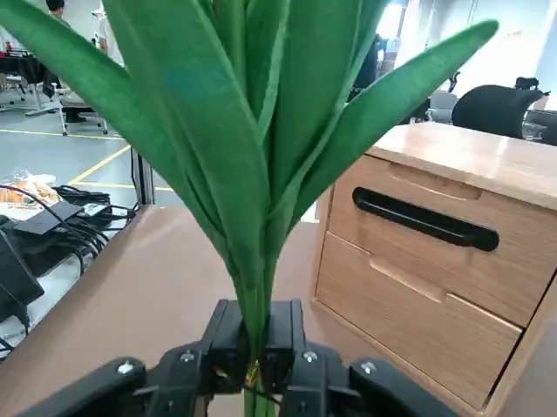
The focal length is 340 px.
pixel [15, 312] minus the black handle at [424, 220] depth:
13 centimetres.
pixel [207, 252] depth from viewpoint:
79 centimetres.
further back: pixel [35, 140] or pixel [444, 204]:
Pixel [35, 140].
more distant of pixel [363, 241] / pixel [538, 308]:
Pixel [363, 241].
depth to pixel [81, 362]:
49 centimetres.
